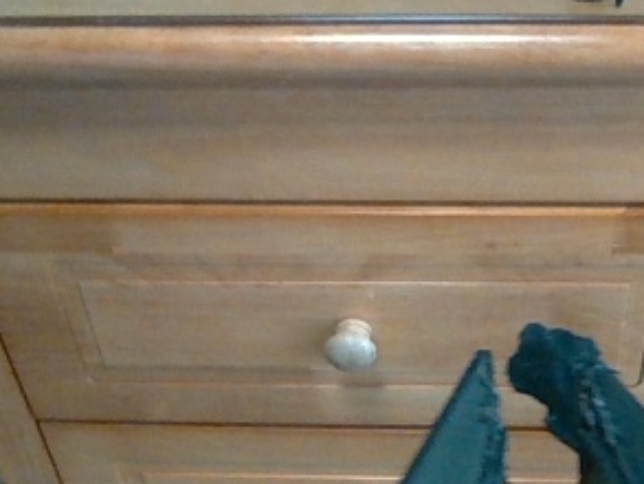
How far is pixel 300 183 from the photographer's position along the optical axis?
1.337 ft

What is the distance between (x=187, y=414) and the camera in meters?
0.51

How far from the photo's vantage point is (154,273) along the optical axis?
0.45 meters

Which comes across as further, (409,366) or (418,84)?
(409,366)

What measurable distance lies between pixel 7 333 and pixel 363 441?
0.20m

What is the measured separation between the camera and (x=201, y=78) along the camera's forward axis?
37.1cm

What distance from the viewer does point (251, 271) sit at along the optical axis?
0.44 metres

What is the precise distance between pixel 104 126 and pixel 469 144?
0.16 metres

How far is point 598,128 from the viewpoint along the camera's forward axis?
0.36 m

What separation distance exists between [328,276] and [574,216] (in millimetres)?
123

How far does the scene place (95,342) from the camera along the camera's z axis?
0.49 m

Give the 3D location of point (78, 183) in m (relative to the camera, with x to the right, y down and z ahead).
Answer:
(-0.113, -0.028, 0.428)

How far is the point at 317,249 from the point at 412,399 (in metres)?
0.11

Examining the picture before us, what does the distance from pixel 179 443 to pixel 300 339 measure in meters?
0.12

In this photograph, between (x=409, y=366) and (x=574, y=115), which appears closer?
(x=574, y=115)

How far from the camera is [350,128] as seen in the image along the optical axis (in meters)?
0.39

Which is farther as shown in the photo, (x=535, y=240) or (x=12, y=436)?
(x=12, y=436)

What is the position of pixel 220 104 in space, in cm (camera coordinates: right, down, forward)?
(-4.3, -6.0, 38.8)

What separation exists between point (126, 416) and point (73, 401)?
3.0 cm

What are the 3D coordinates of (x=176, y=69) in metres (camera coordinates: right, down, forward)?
(-0.059, -0.071, 0.367)

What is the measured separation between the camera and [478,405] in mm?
86
